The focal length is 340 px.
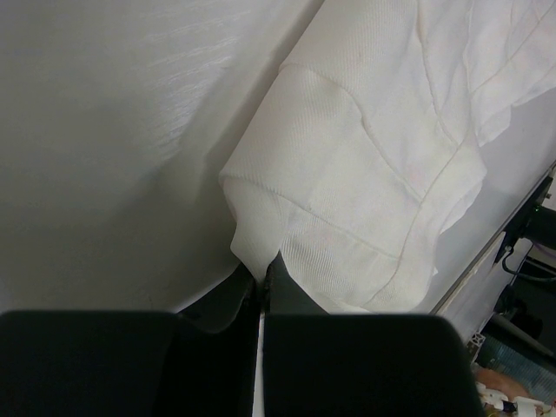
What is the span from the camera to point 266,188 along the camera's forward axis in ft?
0.426

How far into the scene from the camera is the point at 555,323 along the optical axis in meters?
3.200

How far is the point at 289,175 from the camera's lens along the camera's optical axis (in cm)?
13.7

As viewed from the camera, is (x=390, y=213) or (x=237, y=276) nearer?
(x=237, y=276)

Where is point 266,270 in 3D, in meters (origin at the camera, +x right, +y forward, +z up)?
(-0.004, 0.111, -0.019)

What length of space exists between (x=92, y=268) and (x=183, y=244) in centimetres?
3.0

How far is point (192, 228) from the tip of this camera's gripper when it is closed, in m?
0.039

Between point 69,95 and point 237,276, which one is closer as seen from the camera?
point 69,95

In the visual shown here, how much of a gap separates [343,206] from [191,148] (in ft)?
0.294

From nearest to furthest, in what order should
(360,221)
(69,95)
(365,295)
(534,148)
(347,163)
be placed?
(69,95)
(347,163)
(360,221)
(365,295)
(534,148)

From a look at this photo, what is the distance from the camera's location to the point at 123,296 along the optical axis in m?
0.113

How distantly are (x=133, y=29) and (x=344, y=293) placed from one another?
16.1cm

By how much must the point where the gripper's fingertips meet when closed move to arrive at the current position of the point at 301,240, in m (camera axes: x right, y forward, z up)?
(0.017, 0.008, 0.004)

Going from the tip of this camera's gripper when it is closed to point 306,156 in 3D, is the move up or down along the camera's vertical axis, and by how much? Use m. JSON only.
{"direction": "up", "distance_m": 0.039}

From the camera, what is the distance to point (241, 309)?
81 millimetres

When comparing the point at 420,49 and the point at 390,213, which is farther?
the point at 390,213

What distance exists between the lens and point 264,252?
5.09 inches

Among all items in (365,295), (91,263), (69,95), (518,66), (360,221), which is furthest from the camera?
(518,66)

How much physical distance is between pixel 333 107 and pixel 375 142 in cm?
4.2

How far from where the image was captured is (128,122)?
0.090 meters

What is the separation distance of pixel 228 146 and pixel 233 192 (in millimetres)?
17

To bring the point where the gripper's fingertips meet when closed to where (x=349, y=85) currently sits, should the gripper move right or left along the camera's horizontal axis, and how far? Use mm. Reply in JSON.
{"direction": "right", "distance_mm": 36}

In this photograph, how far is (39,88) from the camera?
0.245ft

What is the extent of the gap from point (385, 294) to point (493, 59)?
0.173 metres

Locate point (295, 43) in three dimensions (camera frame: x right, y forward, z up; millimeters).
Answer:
(6, 117, 58)

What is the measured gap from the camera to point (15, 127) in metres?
0.075

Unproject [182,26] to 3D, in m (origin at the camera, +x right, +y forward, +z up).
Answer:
(-0.025, 0.089, 0.049)
